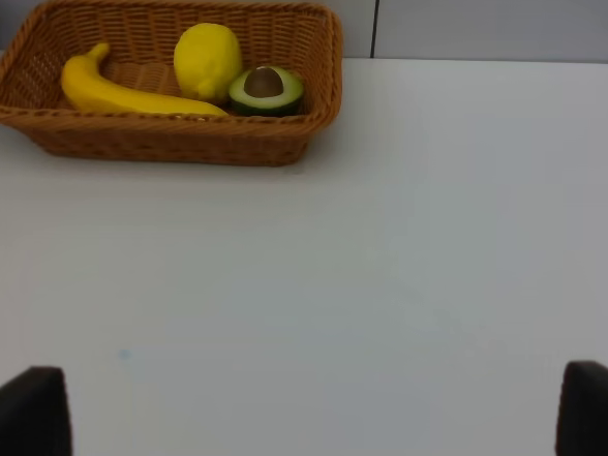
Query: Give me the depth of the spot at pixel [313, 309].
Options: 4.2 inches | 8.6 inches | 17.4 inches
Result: 17.4 inches
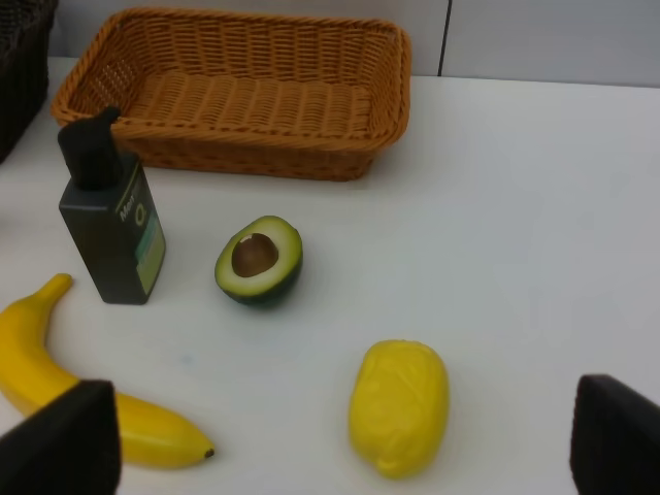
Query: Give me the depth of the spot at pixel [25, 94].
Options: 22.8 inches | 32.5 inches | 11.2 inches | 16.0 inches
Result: 22.8 inches
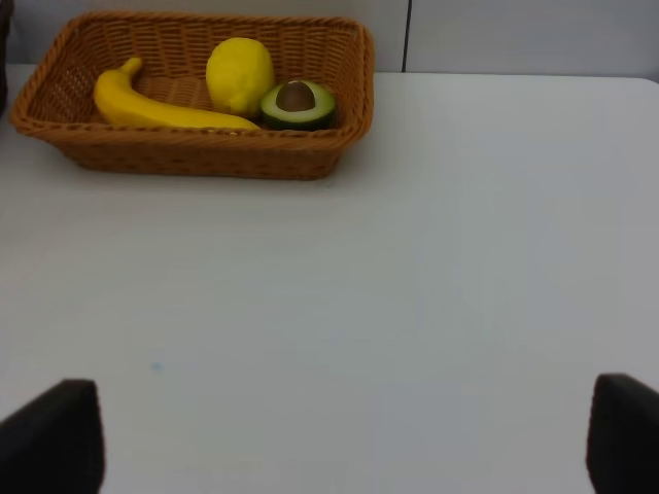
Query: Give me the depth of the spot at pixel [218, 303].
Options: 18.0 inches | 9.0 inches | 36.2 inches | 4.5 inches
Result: 18.0 inches
